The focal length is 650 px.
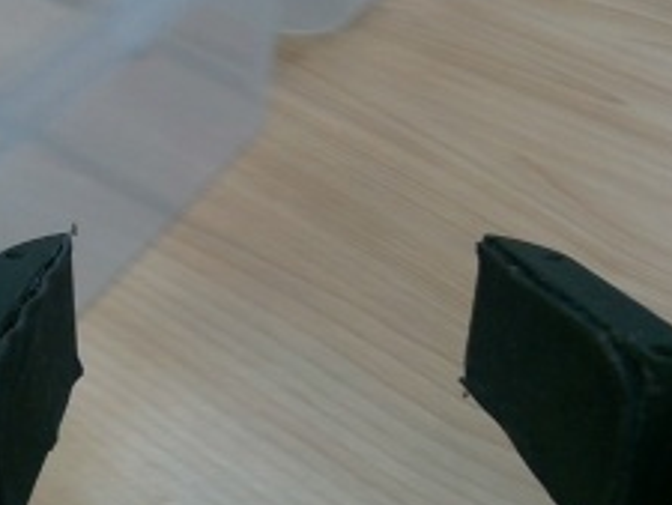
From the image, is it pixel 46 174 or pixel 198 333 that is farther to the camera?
pixel 198 333

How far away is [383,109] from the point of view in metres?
0.278

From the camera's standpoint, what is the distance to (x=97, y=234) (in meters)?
0.196

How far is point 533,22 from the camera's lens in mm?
329

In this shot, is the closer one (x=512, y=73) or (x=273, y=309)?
(x=273, y=309)

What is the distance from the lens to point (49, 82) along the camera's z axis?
128 mm

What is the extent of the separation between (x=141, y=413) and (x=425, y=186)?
0.444 feet

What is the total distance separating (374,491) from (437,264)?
0.273 feet

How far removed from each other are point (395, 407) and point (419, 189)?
0.292ft

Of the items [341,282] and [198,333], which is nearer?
[198,333]

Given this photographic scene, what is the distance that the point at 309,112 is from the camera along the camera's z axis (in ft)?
0.888

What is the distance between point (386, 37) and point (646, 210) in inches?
5.13

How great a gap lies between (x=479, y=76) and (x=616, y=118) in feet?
0.190

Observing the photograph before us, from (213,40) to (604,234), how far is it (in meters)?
0.158

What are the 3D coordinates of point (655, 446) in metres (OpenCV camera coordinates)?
(0.033, 0.020, 0.076)

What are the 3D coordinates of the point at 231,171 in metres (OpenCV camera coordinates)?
(-0.040, -0.031, 0.246)

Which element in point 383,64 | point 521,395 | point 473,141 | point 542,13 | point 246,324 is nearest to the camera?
point 521,395

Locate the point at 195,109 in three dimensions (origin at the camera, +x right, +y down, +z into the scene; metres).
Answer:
(-0.046, -0.047, 0.207)

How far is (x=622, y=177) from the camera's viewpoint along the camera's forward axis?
0.904 ft

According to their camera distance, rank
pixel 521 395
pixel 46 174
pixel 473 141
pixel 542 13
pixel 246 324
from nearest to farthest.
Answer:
pixel 521 395 < pixel 46 174 < pixel 246 324 < pixel 473 141 < pixel 542 13

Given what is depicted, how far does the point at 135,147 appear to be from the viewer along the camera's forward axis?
0.620 feet

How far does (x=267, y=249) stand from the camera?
228 millimetres

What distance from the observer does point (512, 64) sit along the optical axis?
0.307 m
